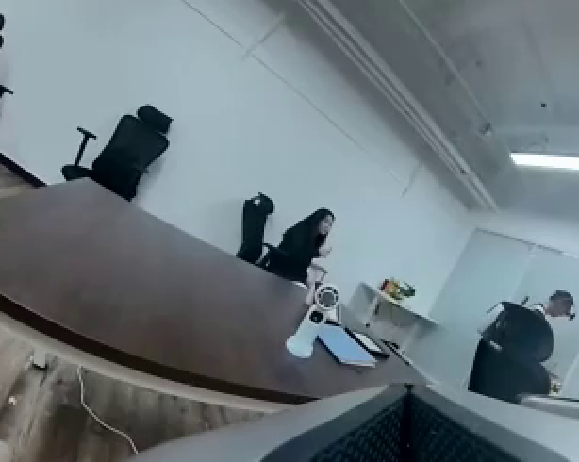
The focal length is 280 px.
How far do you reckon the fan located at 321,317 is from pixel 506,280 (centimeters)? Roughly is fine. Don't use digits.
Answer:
three hundred fifty-two centimetres
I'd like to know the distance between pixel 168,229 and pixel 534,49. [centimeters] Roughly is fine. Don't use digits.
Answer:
three hundred forty-eight centimetres
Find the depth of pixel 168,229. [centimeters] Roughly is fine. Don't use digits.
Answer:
one hundred seven centimetres
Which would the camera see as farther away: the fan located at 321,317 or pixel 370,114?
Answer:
pixel 370,114
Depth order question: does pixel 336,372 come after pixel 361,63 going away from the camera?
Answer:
no
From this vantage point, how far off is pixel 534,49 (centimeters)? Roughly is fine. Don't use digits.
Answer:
one hundred ninety-two centimetres
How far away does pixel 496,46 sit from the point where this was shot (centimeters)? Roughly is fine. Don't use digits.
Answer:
two hundred twenty-six centimetres
